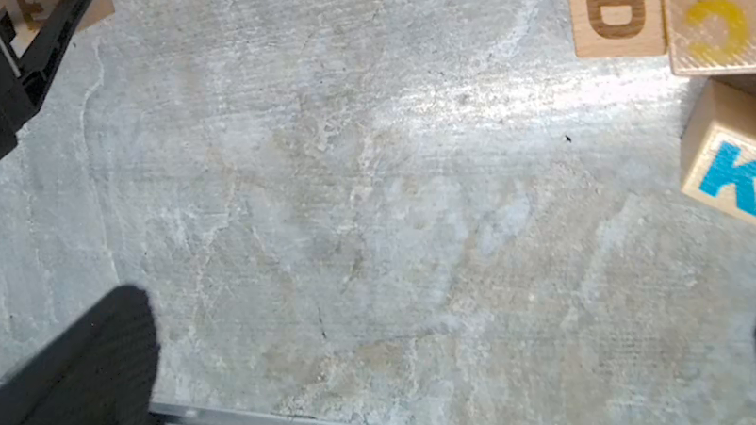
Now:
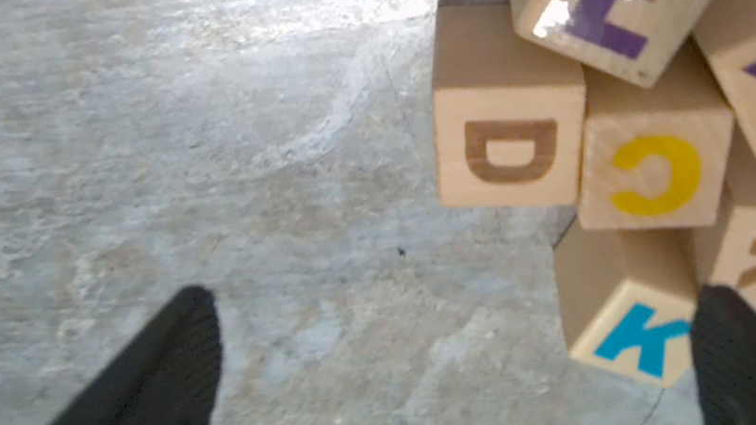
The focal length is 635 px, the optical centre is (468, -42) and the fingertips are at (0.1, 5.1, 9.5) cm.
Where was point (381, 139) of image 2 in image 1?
[548, 44]
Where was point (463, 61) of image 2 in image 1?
out of view
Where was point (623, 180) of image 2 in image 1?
[694, 33]
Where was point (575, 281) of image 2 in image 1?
[689, 146]
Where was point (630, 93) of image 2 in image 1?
out of view
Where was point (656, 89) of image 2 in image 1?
out of view
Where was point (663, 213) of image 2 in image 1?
[727, 59]
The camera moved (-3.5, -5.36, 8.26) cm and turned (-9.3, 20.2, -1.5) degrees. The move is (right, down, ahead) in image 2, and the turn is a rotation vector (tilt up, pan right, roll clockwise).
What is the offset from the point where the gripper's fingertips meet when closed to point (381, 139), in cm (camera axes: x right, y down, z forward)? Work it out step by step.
In image 1: (548, 44)
Lens distortion: small
Without the rotation = (548, 44) rotated by (9.3, -20.2, 1.5) degrees = (320, -61)
Parallax in y = -61 - 139 = -200 px
Pixels from centre = -61 - (-42) = -19 px
Depth = (focal length × move down - pixels from centre × move ahead) / parallax = (635 × (-5.36) - (-19) × 8.26) / (-200) = (-3403.6 - (-156.94)) / (-200) = -3246.66 / (-200) = 16.2 cm
Right of the camera ≈ -2.2 cm
Down from the camera ≈ 4.3 cm
From the fingertips = (right, down, depth) - fingertips = (-2.2, 4.3, 16.2) - (0.1, 5.1, 9.5) = (-2.3, -0.8, 6.7) cm
Between the fingers? no
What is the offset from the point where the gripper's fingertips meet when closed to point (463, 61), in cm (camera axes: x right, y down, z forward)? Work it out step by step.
In image 1: out of view, so can't triangulate
Depth by eye ≈ 12.9 cm
Right of the camera = (x - centre x) × depth / focal length = (463 - 468) × 12.9 / 635 = -0.1 cm
Down from the camera = (y - centre y) × depth / focal length = (61 - (-42)) × 12.9 / 635 = 2.1 cm
From the fingertips = (right, down, depth) - fingertips = (-0.1, 2.1, 12.9) - (0.1, 5.1, 9.5) = (-0.2, -3.0, 3.4) cm
Between the fingers? no
